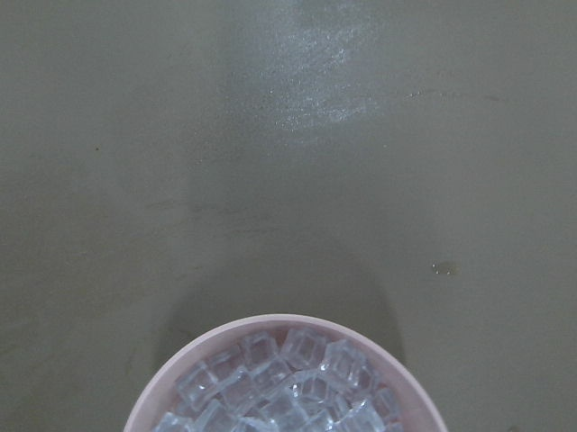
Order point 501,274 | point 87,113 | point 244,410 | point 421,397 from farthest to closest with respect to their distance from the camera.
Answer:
point 87,113, point 501,274, point 244,410, point 421,397

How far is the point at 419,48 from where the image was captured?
14.76 inches

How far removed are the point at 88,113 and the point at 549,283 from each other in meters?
0.426

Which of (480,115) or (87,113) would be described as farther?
(87,113)

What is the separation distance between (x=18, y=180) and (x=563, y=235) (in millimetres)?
476

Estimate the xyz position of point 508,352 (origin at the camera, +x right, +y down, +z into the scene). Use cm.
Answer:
(17.3, 10.9, 32.9)

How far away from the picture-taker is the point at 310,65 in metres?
0.379

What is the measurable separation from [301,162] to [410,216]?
0.341 ft

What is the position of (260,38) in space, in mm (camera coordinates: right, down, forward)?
(-27, -164, 386)

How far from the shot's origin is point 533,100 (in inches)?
14.19

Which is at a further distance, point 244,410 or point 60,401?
point 60,401

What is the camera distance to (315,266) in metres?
0.350

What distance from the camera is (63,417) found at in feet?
1.128

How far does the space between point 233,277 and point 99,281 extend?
0.117m

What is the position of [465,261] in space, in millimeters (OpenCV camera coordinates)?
(145, 39, 343)

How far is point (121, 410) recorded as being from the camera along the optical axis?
34.2 centimetres

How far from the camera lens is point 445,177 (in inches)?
13.97

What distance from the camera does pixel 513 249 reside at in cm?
34.2

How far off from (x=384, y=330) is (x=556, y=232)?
0.163 metres

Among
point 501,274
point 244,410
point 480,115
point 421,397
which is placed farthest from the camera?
point 480,115

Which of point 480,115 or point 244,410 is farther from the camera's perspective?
point 480,115

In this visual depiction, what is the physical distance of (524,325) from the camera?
0.332 metres

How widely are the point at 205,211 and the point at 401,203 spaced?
16.9 centimetres
